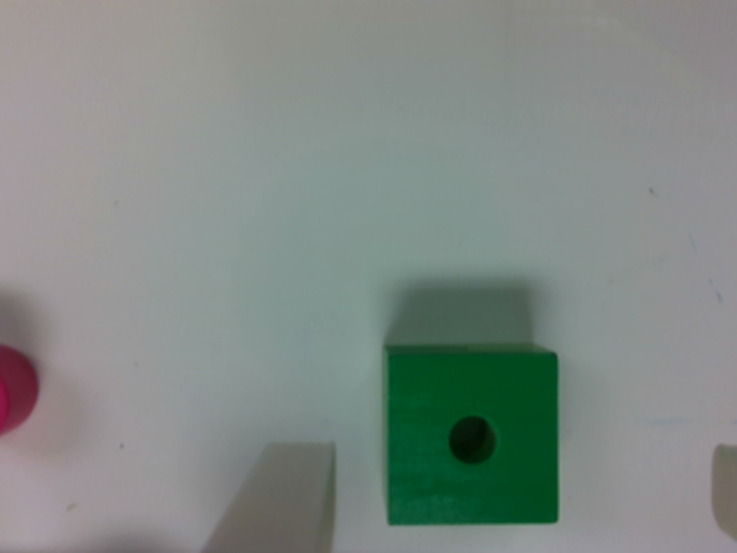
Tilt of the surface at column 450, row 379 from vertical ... 88°
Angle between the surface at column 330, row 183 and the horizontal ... 0°
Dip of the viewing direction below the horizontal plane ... 87°
